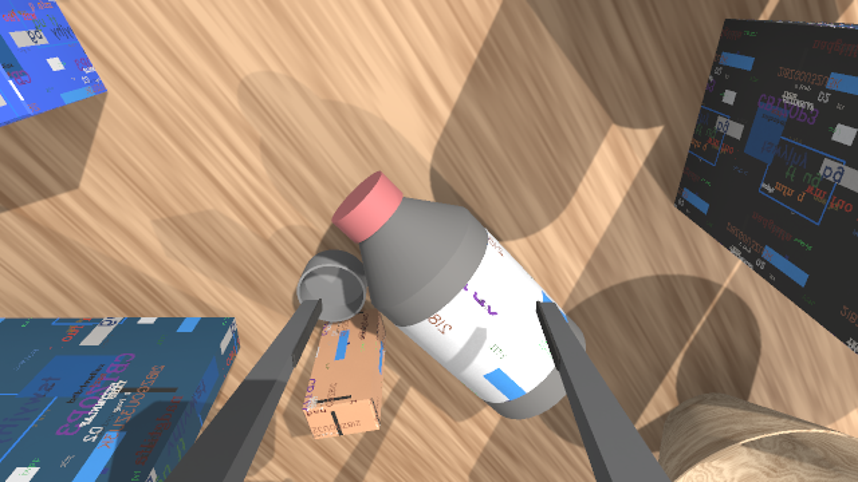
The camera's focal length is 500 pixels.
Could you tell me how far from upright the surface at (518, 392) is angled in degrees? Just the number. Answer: 82
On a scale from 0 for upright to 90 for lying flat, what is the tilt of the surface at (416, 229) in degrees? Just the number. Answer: 39
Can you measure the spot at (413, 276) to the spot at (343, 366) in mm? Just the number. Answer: 66
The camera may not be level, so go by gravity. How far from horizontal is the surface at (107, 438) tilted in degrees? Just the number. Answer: 90
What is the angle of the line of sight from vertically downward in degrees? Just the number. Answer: 27
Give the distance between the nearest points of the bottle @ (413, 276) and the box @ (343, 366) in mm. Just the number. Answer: 18
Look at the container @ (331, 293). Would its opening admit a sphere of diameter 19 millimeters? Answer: yes
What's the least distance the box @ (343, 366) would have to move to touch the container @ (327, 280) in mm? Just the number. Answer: 6
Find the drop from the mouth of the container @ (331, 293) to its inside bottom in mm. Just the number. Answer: 12
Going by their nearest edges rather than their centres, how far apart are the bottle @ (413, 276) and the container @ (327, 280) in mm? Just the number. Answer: 8
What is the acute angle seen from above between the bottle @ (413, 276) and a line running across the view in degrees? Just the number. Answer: 48
